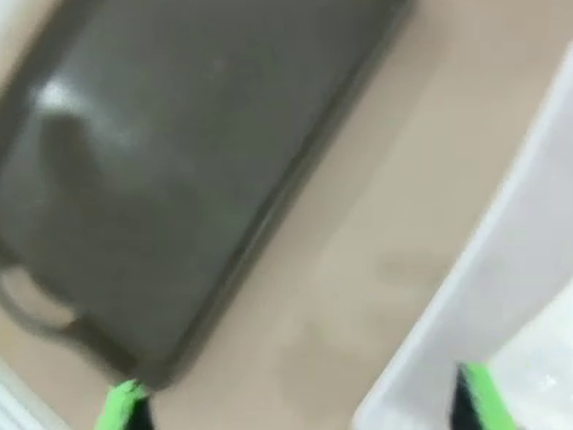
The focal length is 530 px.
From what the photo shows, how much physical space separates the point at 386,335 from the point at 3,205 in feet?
1.157

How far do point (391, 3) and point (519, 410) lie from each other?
1.050ft

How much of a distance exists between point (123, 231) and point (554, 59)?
0.365 metres

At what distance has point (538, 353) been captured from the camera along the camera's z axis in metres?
0.331

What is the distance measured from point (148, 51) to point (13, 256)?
0.214 metres

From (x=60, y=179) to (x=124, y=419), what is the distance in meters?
0.360

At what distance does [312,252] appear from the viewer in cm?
37.8

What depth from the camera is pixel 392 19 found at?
1.201 feet

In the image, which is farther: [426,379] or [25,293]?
[25,293]

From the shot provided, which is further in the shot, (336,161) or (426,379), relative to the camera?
(336,161)

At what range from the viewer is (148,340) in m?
0.393

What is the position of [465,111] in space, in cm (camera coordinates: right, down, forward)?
(13.1, -7.8, 37.1)

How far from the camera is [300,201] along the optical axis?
386 millimetres

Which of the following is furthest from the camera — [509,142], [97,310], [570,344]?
[97,310]

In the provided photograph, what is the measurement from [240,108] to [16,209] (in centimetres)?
22.2

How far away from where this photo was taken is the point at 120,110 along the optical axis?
42.5 centimetres

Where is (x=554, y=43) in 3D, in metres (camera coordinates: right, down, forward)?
(0.208, -0.139, 0.365)

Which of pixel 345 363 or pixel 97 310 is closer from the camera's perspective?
pixel 345 363

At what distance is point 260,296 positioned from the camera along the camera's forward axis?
15.00 inches

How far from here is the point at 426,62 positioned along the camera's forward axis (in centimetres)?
38.3

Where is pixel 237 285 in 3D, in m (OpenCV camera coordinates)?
(-0.036, 0.052, 0.386)

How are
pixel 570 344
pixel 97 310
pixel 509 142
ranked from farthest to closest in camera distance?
1. pixel 97 310
2. pixel 509 142
3. pixel 570 344

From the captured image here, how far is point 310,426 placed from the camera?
0.359 m
